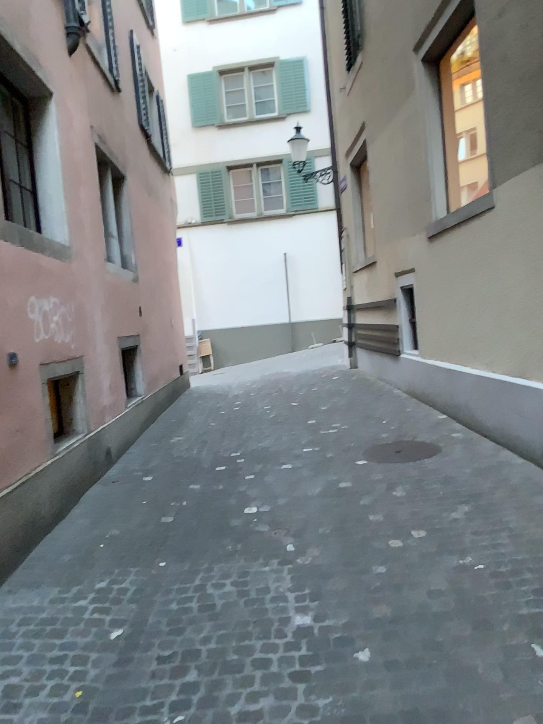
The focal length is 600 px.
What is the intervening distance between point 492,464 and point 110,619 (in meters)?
3.11

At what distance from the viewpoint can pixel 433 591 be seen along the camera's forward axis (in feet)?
9.31

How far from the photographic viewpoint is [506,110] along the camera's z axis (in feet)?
14.8

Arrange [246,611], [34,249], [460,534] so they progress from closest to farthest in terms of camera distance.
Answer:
[246,611] → [460,534] → [34,249]

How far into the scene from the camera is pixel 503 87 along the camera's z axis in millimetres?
4441

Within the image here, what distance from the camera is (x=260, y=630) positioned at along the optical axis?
2668 millimetres

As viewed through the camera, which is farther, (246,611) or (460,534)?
(460,534)

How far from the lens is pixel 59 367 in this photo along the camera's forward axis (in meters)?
4.54

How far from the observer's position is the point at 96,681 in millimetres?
2402

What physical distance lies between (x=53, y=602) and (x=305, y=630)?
4.30 ft

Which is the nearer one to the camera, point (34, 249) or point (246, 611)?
point (246, 611)

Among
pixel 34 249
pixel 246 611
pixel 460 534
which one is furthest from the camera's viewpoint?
pixel 34 249

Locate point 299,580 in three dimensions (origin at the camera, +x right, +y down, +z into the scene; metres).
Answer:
(0.15, 1.17, 3.12)

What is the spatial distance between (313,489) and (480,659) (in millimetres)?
2263

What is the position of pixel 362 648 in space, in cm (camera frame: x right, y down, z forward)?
(37, 120, 246)

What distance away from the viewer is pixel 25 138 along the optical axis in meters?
4.31

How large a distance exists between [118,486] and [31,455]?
1.19 metres

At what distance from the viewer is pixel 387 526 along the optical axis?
3.66m

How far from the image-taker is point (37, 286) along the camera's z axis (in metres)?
4.16

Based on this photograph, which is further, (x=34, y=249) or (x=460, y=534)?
(x=34, y=249)

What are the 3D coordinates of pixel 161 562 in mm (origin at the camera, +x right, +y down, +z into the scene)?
(-631, 1208, 3480)

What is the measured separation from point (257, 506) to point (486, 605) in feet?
6.40

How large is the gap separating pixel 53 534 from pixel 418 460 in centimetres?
280
